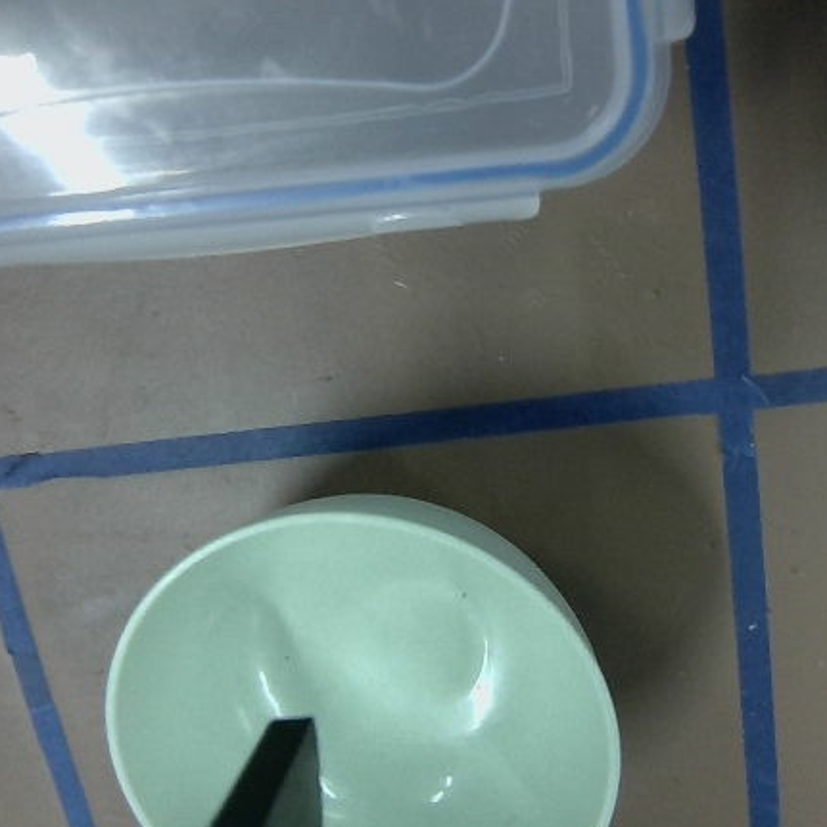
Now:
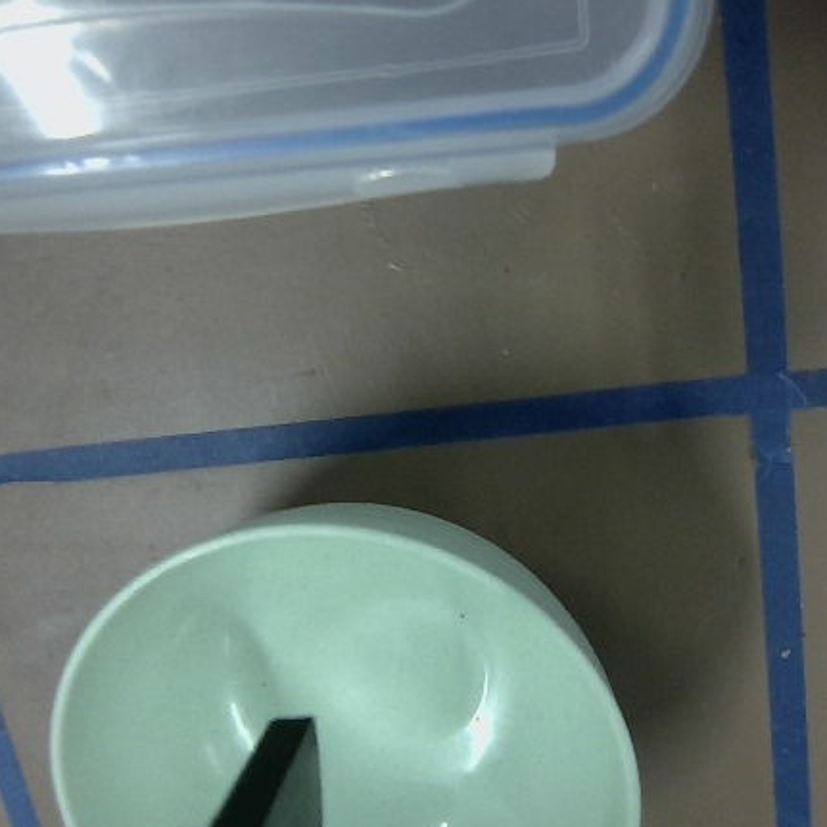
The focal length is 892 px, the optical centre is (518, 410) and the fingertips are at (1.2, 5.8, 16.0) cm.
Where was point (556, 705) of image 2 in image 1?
[548, 675]
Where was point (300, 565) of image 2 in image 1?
[319, 550]
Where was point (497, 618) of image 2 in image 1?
[496, 596]
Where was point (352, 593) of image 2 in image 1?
[366, 575]
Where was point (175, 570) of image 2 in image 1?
[209, 557]
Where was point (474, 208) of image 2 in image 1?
[473, 234]
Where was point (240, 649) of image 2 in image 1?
[267, 626]
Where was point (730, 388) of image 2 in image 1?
[699, 390]
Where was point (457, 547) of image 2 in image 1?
[460, 533]
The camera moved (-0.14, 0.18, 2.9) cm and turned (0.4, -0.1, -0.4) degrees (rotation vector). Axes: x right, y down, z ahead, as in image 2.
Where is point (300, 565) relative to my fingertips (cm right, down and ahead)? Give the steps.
Same point in image 1: (319, 550)
Lens distortion: small
Corrected for the turn = (319, 550) rotated by (-0.4, 0.1, 0.4) degrees = (319, 555)
Shift in x = 319 − 300 = 19 px
Pixels from centre = 319 − 518 = -199 px
Depth = (focal length × move right − pixels from centre × move ahead) ÷ shift = (892 × (-0.14) − (-199) × 2.9) ÷ 19 = (-124.88 − (-577.1)) ÷ 19 = 452.22 ÷ 19 = 23.8 cm
Right of the camera = (x − centre x) × depth ÷ focal length = (300 − 518) × 23.8 ÷ 892 = -5.8 cm
Down from the camera = (y − centre y) × depth ÷ focal length = (565 − 410) × 23.8 ÷ 892 = 4.1 cm
Offset = (right, down, depth) − fingertips = (-5.8, 4.1, 23.8) − (1.2, 5.8, 16.0) = (-7.0, -1.7, 7.8) cm
Between the fingers? no
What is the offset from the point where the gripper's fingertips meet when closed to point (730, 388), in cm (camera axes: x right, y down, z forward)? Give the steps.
Same point in image 1: (699, 390)
Lens distortion: small
Corrected for the turn = (699, 390) rotated by (-0.4, 0.1, 0.4) degrees = (701, 397)
Shift in x = 701 − 730 = -29 px
Pixels from centre = 701 − 518 = 183 px
Depth = (focal length × move right − pixels from centre × move ahead) ÷ shift = (892 × (-0.14) − 183 × 2.9) ÷ (-29) = (-124.88 − 530.7) ÷ (-29) = -655.58 ÷ (-29) = 22.6 cm
Right of the camera = (x − centre x) × depth ÷ focal length = (730 − 518) × 22.6 ÷ 892 = 5.4 cm
Down from the camera = (y − centre y) × depth ÷ focal length = (388 − 410) × 22.6 ÷ 892 = -0.6 cm
Offset = (right, down, depth) − fingertips = (5.4, -0.6, 22.6) − (1.2, 5.8, 16.0) = (4.2, -6.4, 6.6) cm
Between the fingers? no
